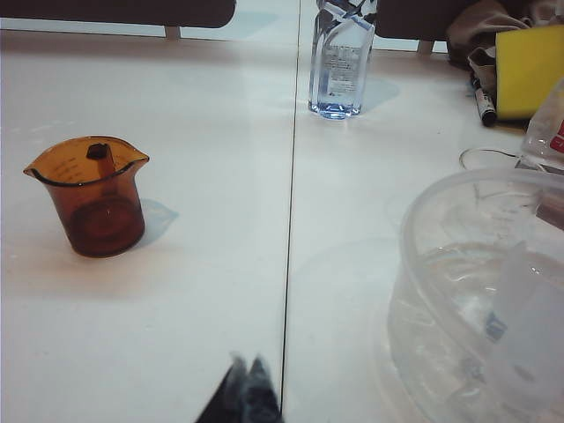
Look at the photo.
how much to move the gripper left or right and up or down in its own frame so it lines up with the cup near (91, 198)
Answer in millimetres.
Left: 111 mm / down: 38 mm.
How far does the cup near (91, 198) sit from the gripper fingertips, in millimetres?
186 mm.
